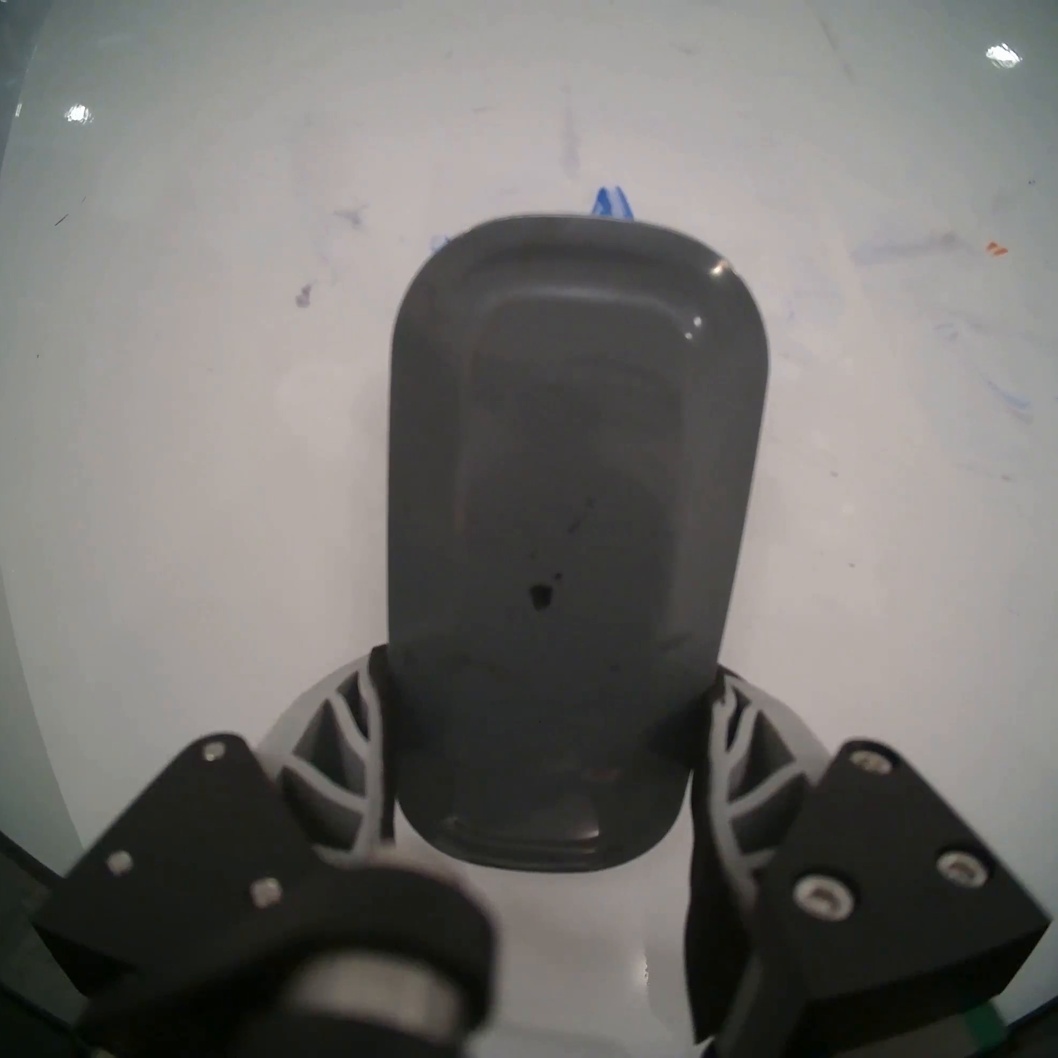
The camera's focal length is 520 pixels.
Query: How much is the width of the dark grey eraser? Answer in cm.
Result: 6.3 cm wide.
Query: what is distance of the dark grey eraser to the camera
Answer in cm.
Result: Around 8.7 cm.
